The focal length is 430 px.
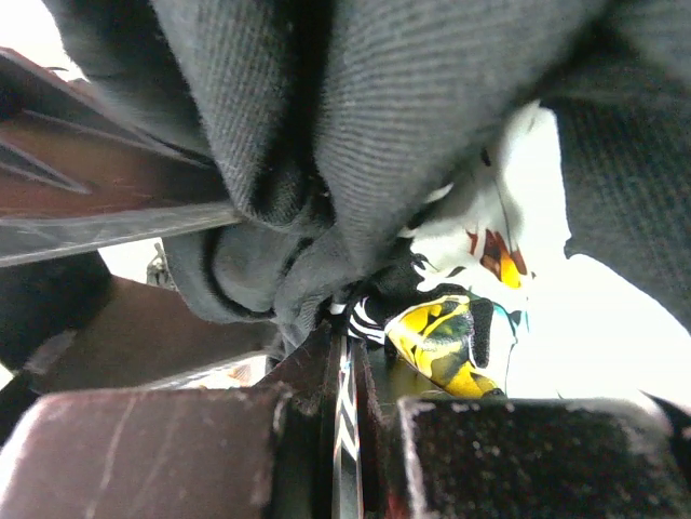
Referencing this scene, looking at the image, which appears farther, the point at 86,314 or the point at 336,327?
the point at 86,314

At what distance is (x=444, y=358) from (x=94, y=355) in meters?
0.127

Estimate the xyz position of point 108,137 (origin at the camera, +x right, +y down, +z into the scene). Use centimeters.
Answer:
(-6.5, -3.4, 11.2)

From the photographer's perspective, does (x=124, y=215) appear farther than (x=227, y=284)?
No

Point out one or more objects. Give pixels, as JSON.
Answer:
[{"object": "garment", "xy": [431, 97]}]

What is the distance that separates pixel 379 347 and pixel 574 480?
0.073 m

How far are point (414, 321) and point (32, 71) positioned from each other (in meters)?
0.115

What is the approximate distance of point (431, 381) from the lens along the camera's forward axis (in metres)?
0.084

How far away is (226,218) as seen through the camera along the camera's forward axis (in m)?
0.103

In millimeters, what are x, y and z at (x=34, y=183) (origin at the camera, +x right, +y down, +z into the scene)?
(-74, -19, 98)

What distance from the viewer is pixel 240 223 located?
107 mm

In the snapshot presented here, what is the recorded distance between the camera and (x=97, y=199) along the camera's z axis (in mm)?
95

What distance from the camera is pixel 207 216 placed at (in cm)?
10.0

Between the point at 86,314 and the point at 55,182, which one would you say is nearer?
the point at 55,182

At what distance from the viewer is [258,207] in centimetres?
8.2

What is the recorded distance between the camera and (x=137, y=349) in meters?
0.150

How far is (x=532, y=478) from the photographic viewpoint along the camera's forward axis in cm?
3.0

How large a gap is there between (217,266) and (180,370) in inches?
2.06
